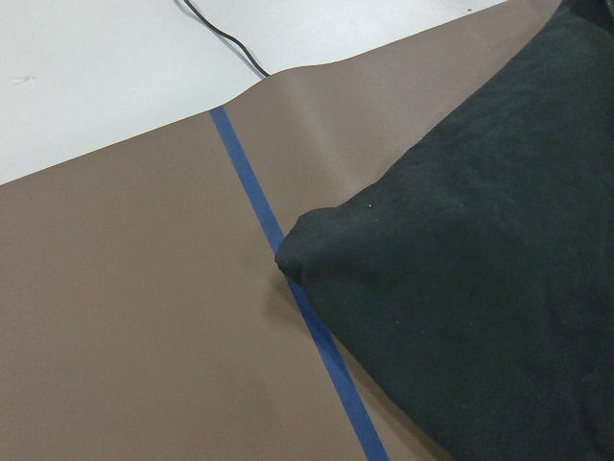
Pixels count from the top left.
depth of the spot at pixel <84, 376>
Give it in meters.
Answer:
About 0.244 m from the camera.
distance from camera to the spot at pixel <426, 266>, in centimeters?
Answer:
The camera is 25.3 cm from the spot at pixel <426, 266>.
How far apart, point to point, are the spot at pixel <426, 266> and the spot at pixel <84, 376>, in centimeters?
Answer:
approx 19.8 cm
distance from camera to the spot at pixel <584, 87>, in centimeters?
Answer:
About 30.0 cm from the camera.
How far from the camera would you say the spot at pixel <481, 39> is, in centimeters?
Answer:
The camera is 33.4 cm from the spot at pixel <481, 39>.
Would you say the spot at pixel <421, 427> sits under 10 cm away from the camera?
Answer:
no
